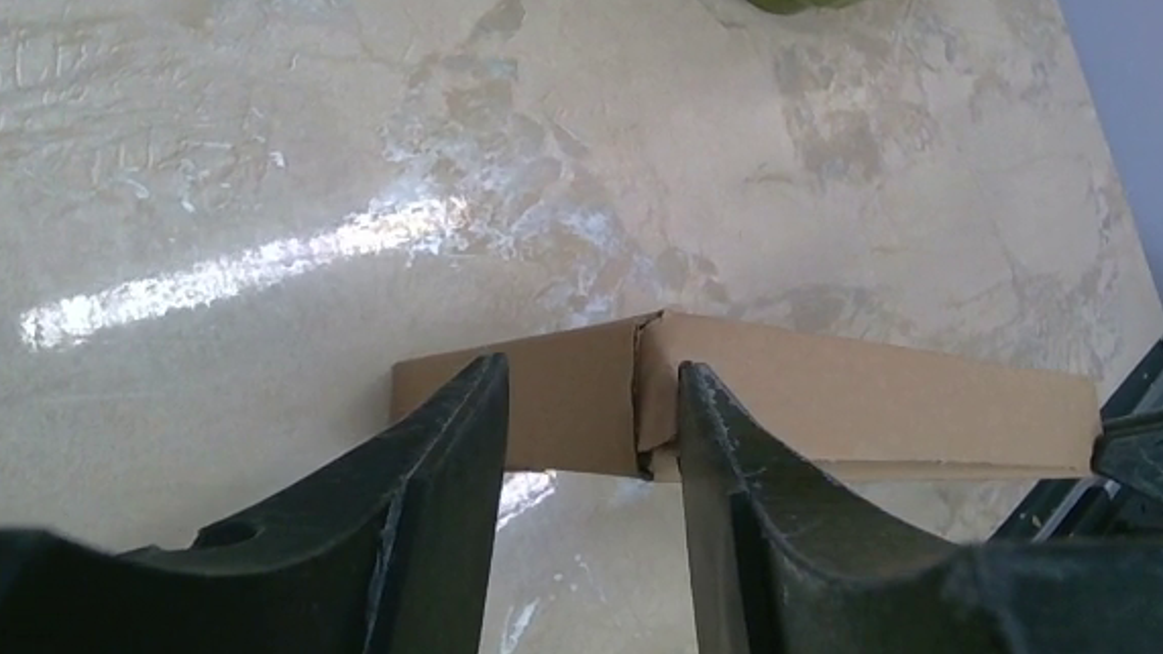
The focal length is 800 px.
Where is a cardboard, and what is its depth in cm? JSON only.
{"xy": [868, 410], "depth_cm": 19.6}
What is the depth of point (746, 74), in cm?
39.3
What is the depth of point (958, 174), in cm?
49.8
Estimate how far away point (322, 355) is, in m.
0.246
